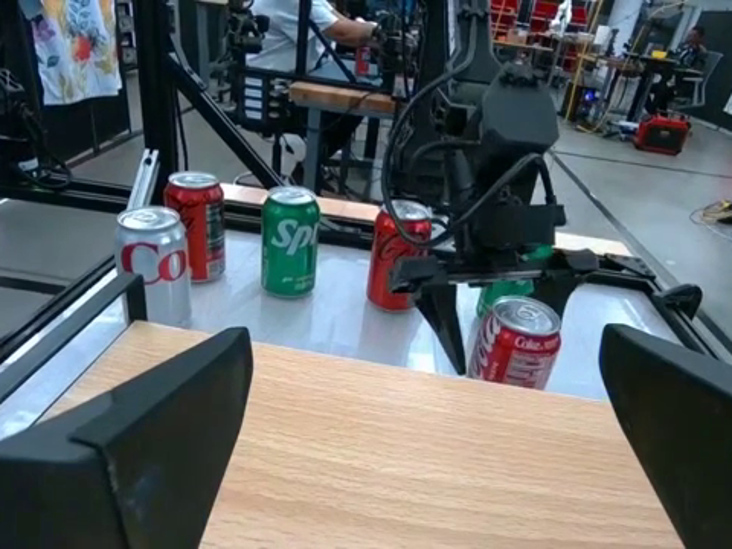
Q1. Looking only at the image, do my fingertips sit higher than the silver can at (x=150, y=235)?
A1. no

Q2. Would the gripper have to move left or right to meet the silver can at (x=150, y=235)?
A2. left

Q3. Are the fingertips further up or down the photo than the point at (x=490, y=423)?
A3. up

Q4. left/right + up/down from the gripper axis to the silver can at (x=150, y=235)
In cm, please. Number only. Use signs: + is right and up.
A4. [-22.2, -7.1]

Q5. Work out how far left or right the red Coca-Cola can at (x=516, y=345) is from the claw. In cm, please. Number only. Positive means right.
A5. 9.1

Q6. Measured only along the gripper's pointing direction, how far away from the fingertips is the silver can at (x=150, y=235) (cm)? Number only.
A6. 33.7

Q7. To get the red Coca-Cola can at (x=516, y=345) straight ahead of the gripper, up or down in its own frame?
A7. down

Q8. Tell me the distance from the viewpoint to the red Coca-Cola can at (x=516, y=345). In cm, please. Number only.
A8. 37.6

